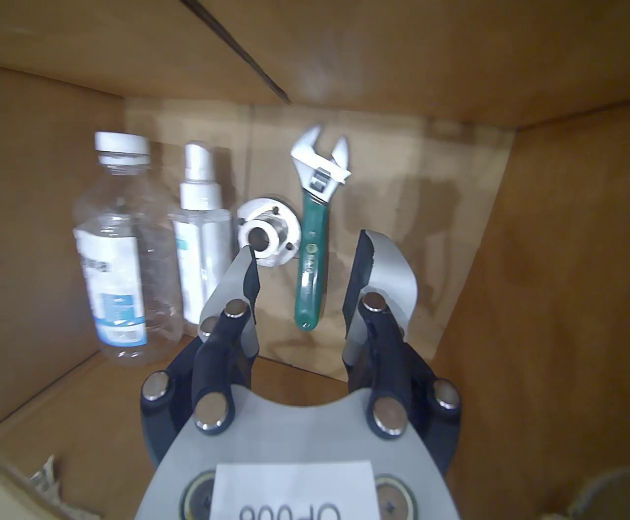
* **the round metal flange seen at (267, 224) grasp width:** 47 mm
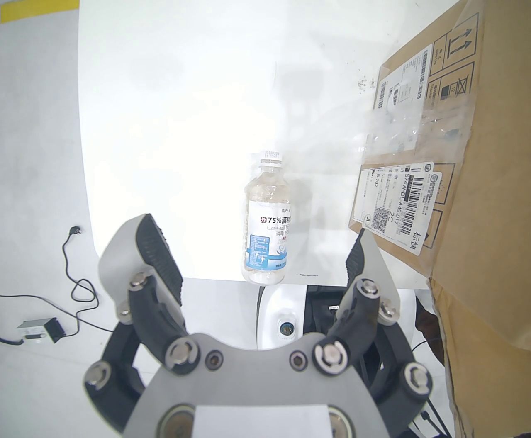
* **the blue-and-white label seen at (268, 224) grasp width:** 50 mm
